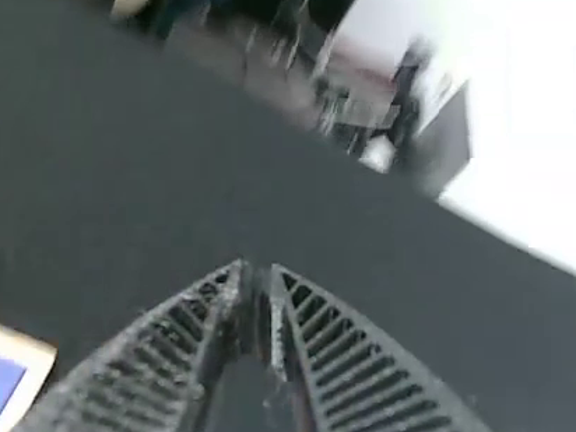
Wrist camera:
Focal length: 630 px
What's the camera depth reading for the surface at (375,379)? 0.094m.
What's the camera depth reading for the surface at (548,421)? 0.449m.
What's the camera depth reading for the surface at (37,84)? 0.447m.
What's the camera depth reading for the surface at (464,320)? 0.472m.
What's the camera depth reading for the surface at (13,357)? 0.334m.
